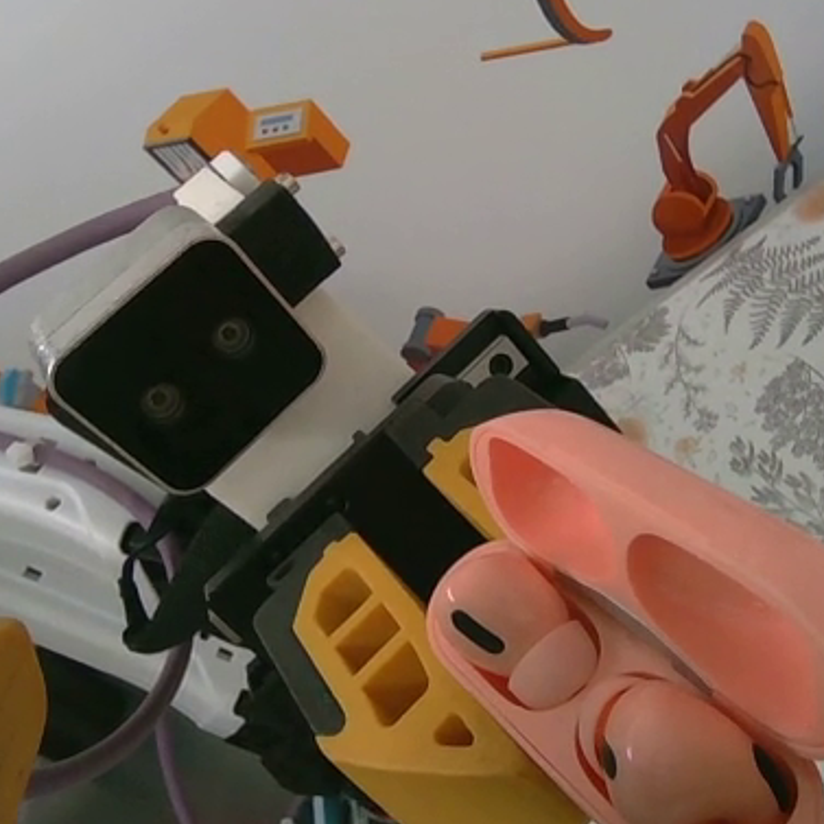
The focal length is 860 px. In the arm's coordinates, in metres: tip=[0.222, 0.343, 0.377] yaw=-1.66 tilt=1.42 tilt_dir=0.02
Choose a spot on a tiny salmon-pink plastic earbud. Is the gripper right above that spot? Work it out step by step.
Tiny salmon-pink plastic earbud: pixel (503, 615)
Spot straight below the gripper: (545, 740)
Gap right in the picture ≈ 0.001 m
Gap up in the picture ≈ 0.012 m
Picture right, in the arm's axes = (cos(yaw), sin(yaw)) = (cos(-1.66), sin(-1.66)) = (-0.089, -0.996)
Picture up, in the arm's axes = (-sin(yaw), cos(yaw)) = (0.996, -0.089)
Move = gap right × picture right + gap up × picture up = 0.001 × (-0.089, -0.996) + 0.012 × (0.996, -0.089) = (0.012, -0.002) m
New position = tip + move = (0.222, 0.343) + (0.012, -0.002) = (0.234, 0.341) m
Distance to move = √(0.012² + (-0.002)²) = 0.012 m
Lined up (within 0.02 m)? 0.012 < 0.02, so yes
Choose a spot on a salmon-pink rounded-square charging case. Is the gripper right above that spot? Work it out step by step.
Salmon-pink rounded-square charging case: pixel (702, 593)
Spot straight below the gripper: (545, 740)
Gap right in the picture ≈ 0.025 m
Gap up in the picture ≈ 0.007 m
Picture right, in the arm's axes = (cos(yaw), sin(yaw)) = (cos(-1.66), sin(-1.66)) = (-0.089, -0.996)
Picture up, in the arm's axes = (-sin(yaw), cos(yaw)) = (0.996, -0.089)
Move = gap right × picture right + gap up × picture up = 0.025 × (-0.089, -0.996) + 0.007 × (0.996, -0.089) = (0.005, -0.026) m
New position = tip + move = (0.222, 0.343) + (0.005, -0.026) = (0.227, 0.317) m
Distance to move = √(0.005² + (-0.026)²) = 0.026 m
Lined up (within 0.02 m)? 0.026 ≥ 0.02, so no
